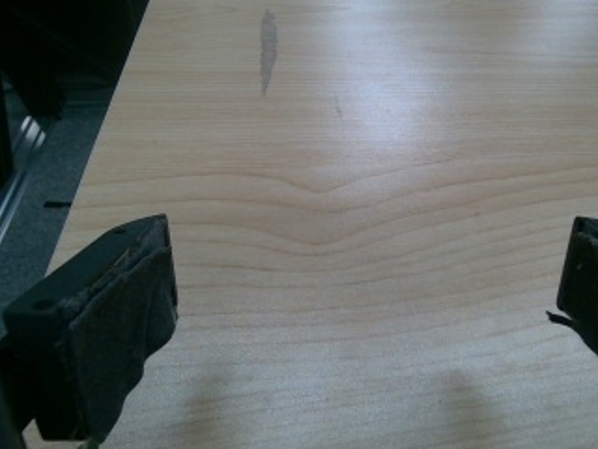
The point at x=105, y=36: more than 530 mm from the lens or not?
yes

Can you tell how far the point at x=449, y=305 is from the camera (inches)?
4.9 in

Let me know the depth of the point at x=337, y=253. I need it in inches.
5.4 in

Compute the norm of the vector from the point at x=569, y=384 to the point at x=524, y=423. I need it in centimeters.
1.9 cm

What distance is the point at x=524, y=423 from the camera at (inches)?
4.0 in

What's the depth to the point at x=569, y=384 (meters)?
0.108 m

